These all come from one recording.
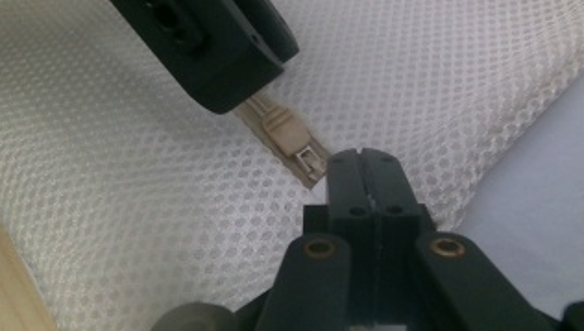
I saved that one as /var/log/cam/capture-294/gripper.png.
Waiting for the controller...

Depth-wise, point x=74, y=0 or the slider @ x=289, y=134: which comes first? It's the slider @ x=289, y=134.
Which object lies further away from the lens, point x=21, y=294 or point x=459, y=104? Point x=21, y=294, it's more distant.
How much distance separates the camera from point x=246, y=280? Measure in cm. It's roughly 9.4 centimeters from the lens.
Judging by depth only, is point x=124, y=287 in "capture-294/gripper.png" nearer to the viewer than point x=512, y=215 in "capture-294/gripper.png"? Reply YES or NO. YES
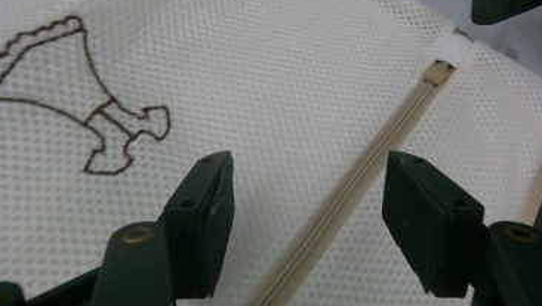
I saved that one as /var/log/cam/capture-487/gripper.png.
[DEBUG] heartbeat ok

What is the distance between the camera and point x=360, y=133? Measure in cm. Roughly 18.5 centimeters from the viewpoint.
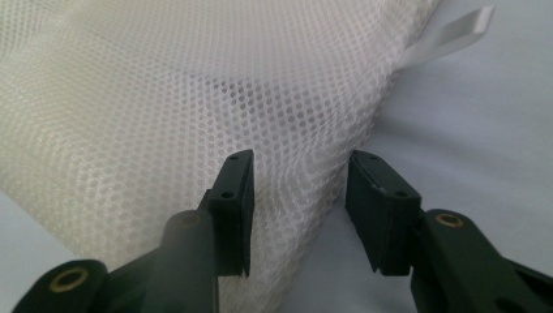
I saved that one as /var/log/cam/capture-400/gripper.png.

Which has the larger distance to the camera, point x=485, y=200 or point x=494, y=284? I think point x=485, y=200.
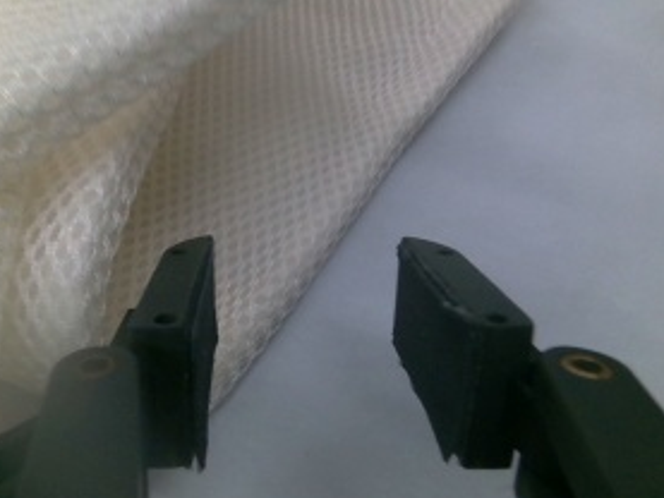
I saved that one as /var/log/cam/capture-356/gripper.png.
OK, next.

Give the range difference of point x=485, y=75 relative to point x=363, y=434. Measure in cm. Point x=485, y=75 sits 6.0 centimeters further back.
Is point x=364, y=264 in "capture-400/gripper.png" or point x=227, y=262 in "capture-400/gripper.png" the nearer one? That would be point x=227, y=262 in "capture-400/gripper.png".
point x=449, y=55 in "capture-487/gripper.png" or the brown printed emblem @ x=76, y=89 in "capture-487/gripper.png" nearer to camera The brown printed emblem @ x=76, y=89 in "capture-487/gripper.png" sits closer.
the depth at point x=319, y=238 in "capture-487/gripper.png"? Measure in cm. Roughly 15.9 centimeters.
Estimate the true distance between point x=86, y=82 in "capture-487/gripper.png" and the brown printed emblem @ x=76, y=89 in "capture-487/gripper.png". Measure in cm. Close to 0.6 centimeters.
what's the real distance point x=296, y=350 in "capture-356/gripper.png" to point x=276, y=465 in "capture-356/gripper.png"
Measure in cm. About 2.8 centimeters, straight-line.
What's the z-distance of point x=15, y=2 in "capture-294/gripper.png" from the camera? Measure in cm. 19.4 centimeters, roughly.
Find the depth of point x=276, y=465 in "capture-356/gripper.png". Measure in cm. It's about 12.1 centimeters away.
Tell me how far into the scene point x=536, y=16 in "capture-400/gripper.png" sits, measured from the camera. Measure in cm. The camera is 14.9 centimeters from point x=536, y=16 in "capture-400/gripper.png".
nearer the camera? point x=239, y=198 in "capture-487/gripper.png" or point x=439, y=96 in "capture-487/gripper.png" Point x=239, y=198 in "capture-487/gripper.png" is closer to the camera.
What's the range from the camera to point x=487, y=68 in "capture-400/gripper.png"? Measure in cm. Estimated at 14.0 centimeters.
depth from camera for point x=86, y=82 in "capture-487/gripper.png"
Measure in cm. Approximately 16.3 centimeters.
